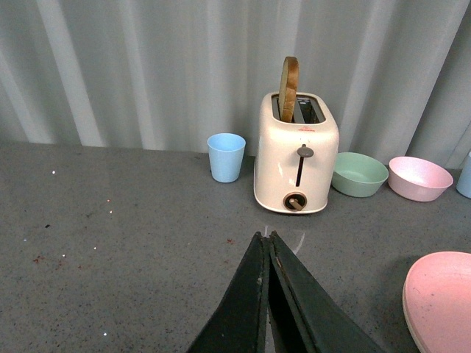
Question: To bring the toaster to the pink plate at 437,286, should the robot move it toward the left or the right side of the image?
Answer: right

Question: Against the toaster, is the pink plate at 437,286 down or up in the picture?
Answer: down

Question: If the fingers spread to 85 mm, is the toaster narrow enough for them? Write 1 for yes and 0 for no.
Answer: 0

